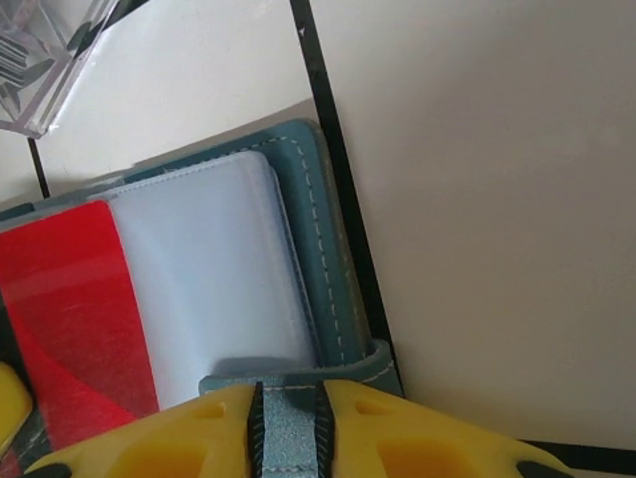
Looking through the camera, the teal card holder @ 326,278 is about 94 millimetres away.
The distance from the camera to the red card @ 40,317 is 131 millimetres.
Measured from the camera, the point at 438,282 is 90 millimetres away.
